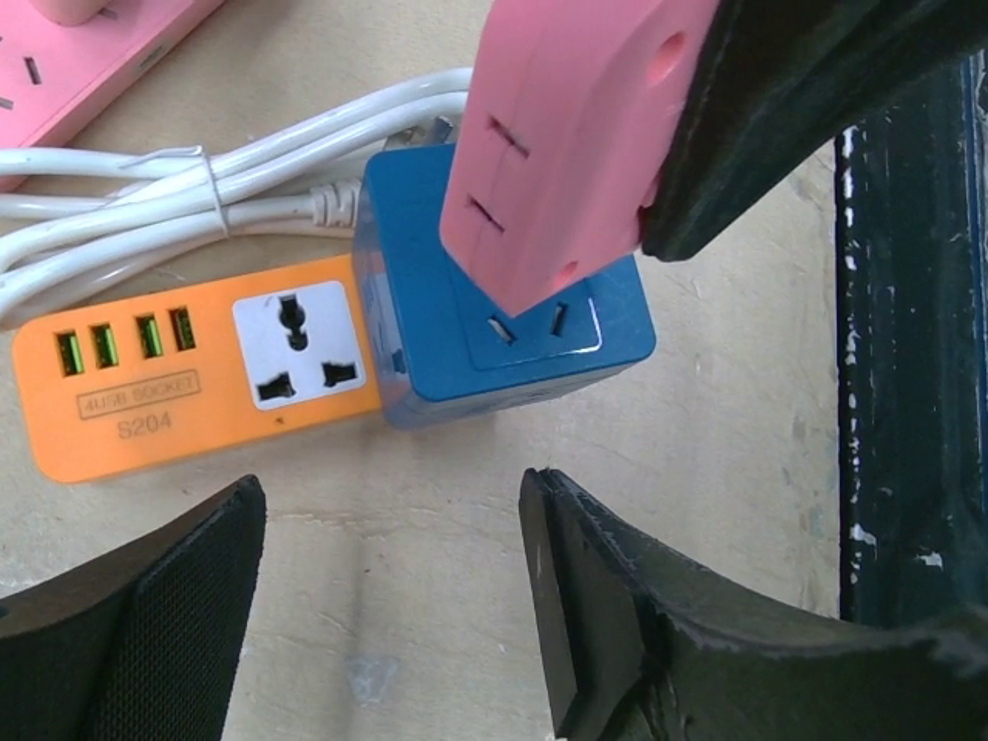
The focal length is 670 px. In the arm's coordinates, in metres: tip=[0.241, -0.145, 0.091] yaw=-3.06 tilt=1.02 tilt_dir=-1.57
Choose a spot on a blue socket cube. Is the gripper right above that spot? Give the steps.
Blue socket cube: pixel (439, 355)
Where the gripper would land: (383, 486)
Gap right in the picture ≈ 0.006 m
Gap up in the picture ≈ 0.028 m
Picture right, in the arm's axes = (cos(yaw), sin(yaw)) = (cos(-3.06), sin(-3.06)) = (-0.997, -0.082)
Picture up, in the arm's axes = (-sin(yaw), cos(yaw)) = (0.082, -0.997)
Move = gap right × picture right + gap up × picture up = 0.006 × (-0.997, -0.082) + 0.028 × (0.082, -0.997) = (-0.004, -0.028) m
Goal = tip + move = (0.241, -0.145) + (-0.004, -0.028) = (0.237, -0.173) m
Distance to move = √((-0.004)² + (-0.028)²) = 0.028 m
Lined up (within 0.02 m)? 0.028 ≥ 0.02, so no
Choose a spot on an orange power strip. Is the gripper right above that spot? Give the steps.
Orange power strip: pixel (161, 388)
Where the gripper would land: (383, 486)
Gap right in the picture ≈ -0.066 m
Gap up in the picture ≈ 0.027 m
Picture right, in the arm's axes = (cos(yaw), sin(yaw)) = (cos(-3.06), sin(-3.06)) = (-0.997, -0.082)
Picture up, in the arm's axes = (-sin(yaw), cos(yaw)) = (0.082, -0.997)
Move = gap right × picture right + gap up × picture up = -0.066 × (-0.997, -0.082) + 0.027 × (0.082, -0.997) = (0.068, -0.022) m
Goal = tip + move = (0.241, -0.145) + (0.068, -0.022) = (0.309, -0.167) m
Distance to move = √(0.068² + (-0.022)²) = 0.071 m
Lined up (within 0.02 m)? 0.071 ≥ 0.02, so no
